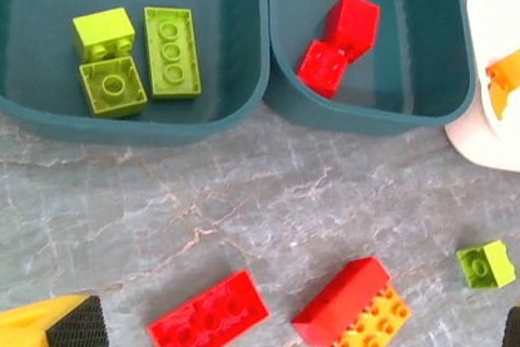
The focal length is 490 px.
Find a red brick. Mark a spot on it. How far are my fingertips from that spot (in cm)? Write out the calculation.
Where the fingertips would meet: pixel (304, 320), depth ≈ 9.4 cm
Red brick: pixel (207, 321), depth ≈ 28.2 cm
Ahead = object depth - fingertip depth = 28.2 - 9.4 = 18.8 cm
Right of the fingertips ≈ -5.3 cm
Down from the fingertips ≈ 7.1 cm
Distance = √(ahead² + right² + down²) = √(18.8² + (-5.3)² + 7.1²) = 20.8 cm
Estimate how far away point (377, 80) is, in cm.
41.1
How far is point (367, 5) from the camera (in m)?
0.391
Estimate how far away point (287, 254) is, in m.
0.335
